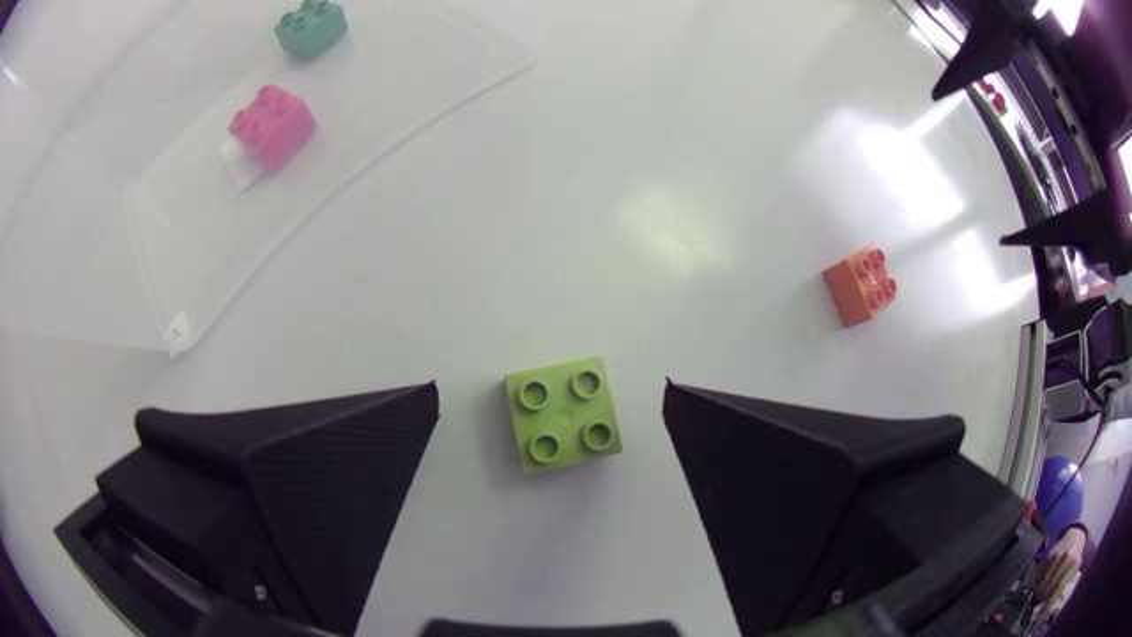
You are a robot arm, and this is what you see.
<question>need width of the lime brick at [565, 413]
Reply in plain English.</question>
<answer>The real width of the lime brick at [565, 413] is roughly 1.2 inches.</answer>
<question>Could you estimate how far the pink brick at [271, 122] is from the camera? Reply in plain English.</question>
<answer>The distance between the lens and the pink brick at [271, 122] is 5.2 inches.</answer>
